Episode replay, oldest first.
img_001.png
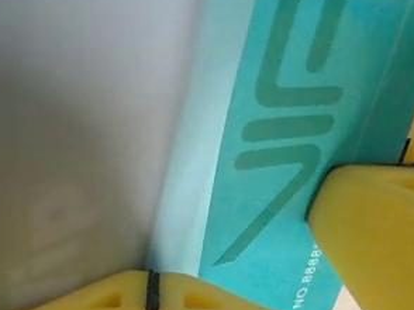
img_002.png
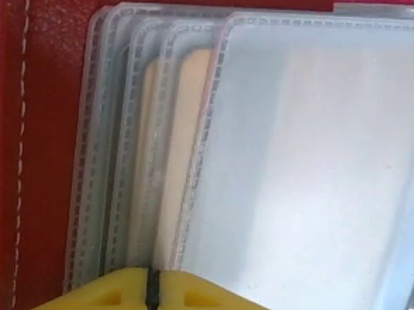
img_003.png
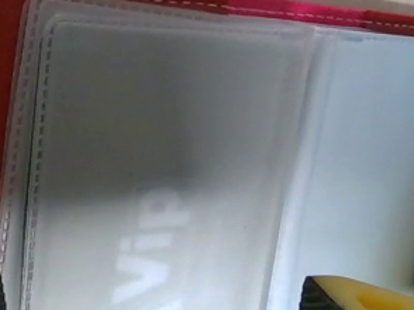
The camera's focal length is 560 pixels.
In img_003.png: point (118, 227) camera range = 105 millimetres
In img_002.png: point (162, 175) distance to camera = 92 millimetres
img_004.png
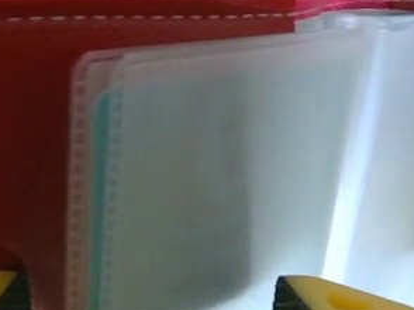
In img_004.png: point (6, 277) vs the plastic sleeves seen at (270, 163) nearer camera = point (6, 277)
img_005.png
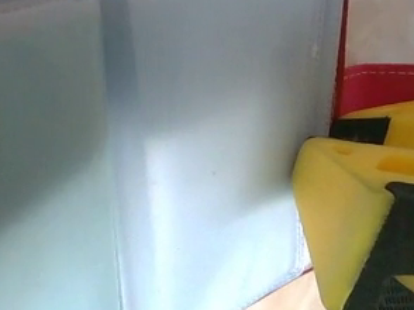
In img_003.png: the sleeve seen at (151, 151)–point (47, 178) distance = 20 millimetres
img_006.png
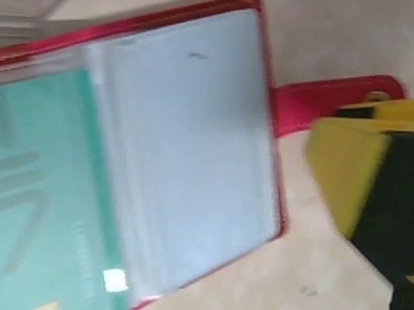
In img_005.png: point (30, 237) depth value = 91 millimetres
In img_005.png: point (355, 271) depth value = 123 millimetres
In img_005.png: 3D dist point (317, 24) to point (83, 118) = 69 millimetres
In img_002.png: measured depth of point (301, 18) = 97 millimetres
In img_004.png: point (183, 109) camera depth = 91 millimetres
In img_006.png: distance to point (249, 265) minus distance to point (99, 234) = 62 millimetres
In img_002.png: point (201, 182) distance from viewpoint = 100 millimetres
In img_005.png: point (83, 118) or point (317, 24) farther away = point (317, 24)
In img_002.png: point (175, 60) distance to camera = 85 millimetres
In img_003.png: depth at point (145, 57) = 96 millimetres
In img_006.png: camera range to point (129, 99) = 181 millimetres
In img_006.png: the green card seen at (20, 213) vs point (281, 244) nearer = the green card seen at (20, 213)
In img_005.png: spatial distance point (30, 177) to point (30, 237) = 11 millimetres
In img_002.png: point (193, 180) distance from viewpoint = 97 millimetres
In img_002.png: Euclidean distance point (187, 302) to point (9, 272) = 30 millimetres
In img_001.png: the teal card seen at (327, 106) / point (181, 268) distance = 37 millimetres
